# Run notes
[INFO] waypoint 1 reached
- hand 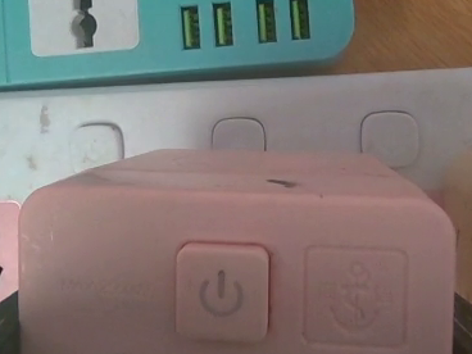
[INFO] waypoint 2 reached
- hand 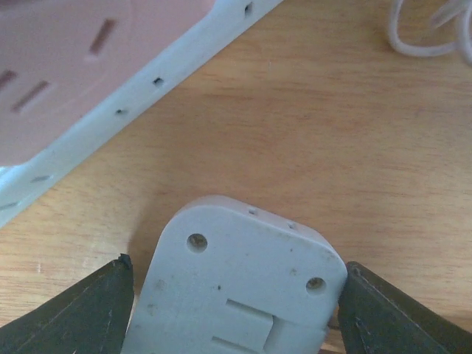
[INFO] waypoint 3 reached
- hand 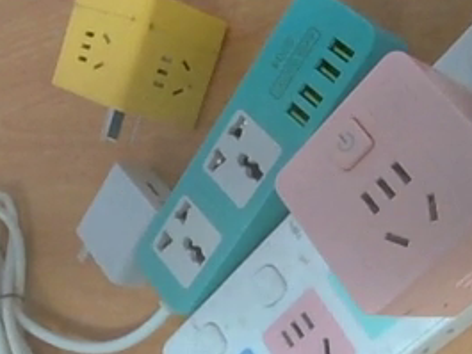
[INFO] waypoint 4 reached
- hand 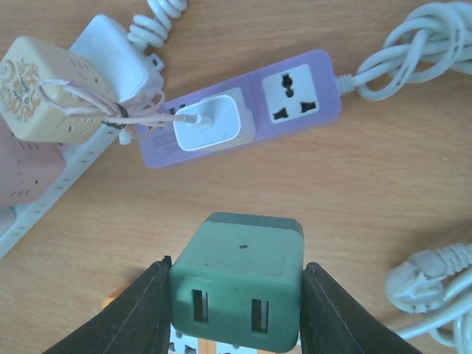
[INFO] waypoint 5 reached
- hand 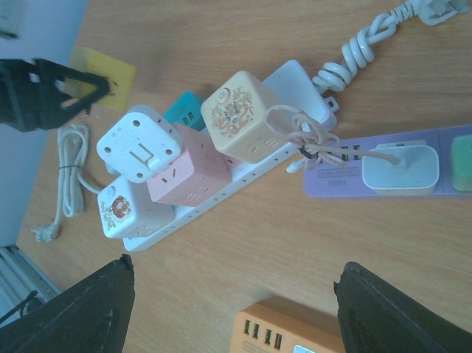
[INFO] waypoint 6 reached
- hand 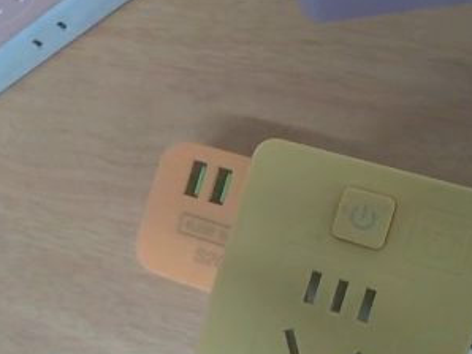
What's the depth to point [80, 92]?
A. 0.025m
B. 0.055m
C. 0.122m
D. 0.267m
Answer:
D. 0.267m
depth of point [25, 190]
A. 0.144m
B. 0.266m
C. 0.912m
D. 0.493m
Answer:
B. 0.266m
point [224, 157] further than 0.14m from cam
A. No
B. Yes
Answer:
B. Yes
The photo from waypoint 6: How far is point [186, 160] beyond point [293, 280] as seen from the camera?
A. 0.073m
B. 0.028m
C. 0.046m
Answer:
A. 0.073m
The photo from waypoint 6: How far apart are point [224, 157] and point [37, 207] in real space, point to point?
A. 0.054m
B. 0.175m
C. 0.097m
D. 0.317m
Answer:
C. 0.097m
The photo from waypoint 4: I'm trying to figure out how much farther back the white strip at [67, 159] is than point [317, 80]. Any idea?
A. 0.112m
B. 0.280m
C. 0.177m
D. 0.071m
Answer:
D. 0.071m
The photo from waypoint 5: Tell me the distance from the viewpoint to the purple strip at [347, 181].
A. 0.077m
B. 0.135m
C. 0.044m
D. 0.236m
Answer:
D. 0.236m
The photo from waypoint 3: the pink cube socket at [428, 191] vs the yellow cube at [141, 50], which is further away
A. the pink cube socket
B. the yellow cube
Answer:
B. the yellow cube
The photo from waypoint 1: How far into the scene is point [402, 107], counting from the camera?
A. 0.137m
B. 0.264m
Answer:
A. 0.137m
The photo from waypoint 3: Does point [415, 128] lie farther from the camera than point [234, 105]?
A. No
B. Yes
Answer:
A. No
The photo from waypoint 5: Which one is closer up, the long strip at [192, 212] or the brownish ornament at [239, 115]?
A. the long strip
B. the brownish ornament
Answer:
B. the brownish ornament
